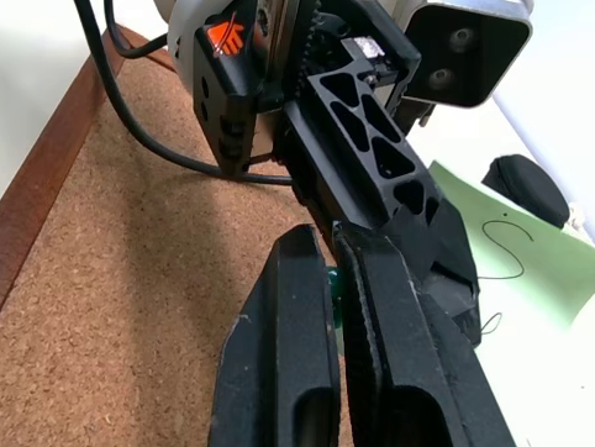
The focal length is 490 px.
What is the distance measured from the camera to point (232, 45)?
120 millimetres

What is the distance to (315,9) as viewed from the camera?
0.333 ft

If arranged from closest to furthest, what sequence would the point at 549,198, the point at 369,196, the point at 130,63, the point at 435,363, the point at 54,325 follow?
1. the point at 435,363
2. the point at 369,196
3. the point at 54,325
4. the point at 130,63
5. the point at 549,198

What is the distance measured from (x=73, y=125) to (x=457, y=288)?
0.193m

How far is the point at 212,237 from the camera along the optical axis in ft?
0.775

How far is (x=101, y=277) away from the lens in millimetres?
188

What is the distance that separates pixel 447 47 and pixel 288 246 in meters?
0.103

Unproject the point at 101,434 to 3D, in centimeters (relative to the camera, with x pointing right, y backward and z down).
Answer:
(-6.3, -15.6, 6.7)

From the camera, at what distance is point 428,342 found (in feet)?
0.215

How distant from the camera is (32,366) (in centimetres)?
15.4

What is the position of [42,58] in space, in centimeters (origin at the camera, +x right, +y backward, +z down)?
(-13.5, -24.5, -8.7)

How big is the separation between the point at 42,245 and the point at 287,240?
0.134m

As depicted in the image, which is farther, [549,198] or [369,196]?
[549,198]

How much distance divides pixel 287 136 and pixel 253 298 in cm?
6.0

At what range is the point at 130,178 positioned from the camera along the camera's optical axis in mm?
226

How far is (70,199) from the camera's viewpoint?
0.200 meters

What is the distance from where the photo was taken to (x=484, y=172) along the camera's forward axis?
55.2 centimetres

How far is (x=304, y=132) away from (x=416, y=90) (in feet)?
0.223

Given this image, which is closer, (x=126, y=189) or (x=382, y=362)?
(x=382, y=362)

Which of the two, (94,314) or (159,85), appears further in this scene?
(159,85)

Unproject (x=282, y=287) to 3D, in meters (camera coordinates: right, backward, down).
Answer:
(-0.002, -0.073, 0.009)

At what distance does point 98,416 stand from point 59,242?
68 millimetres

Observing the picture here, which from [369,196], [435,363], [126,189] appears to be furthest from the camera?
[126,189]
